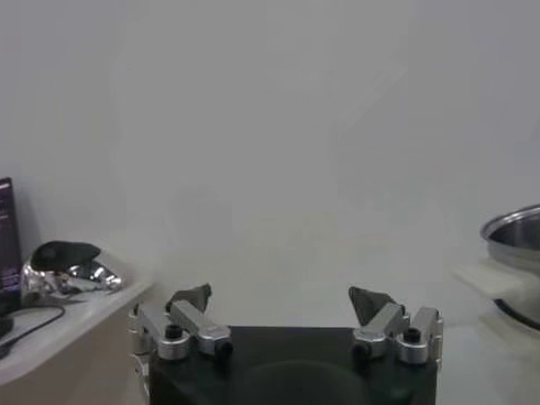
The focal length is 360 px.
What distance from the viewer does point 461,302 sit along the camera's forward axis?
2.213 feet

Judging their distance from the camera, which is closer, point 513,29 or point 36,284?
point 513,29

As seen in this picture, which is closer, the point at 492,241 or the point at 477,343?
the point at 492,241

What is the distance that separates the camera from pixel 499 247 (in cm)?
36.2

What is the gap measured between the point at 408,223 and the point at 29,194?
809 mm

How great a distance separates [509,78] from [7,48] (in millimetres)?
1026

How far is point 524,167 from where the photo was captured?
2.124 feet

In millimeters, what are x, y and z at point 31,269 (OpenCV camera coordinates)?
(-475, 132, 710)

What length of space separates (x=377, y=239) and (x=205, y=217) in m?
0.343

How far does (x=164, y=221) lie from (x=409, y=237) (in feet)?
1.602

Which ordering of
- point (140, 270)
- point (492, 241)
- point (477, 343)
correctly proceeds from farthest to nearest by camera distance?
point (140, 270) → point (477, 343) → point (492, 241)

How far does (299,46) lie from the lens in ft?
2.300

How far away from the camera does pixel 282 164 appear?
0.711m

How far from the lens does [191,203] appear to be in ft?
2.432

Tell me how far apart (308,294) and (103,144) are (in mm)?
527

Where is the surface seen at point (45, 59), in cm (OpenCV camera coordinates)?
(-48.7, -30.9, 78.2)

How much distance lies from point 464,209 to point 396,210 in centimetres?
12.2

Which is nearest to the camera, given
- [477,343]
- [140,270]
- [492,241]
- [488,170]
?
[492,241]

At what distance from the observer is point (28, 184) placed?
31.46 inches

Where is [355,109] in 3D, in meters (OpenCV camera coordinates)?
(0.162, -0.175, 0.689)

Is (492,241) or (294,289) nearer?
(492,241)

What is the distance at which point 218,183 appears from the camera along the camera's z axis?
73.1 cm

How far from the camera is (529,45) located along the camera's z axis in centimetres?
64.3
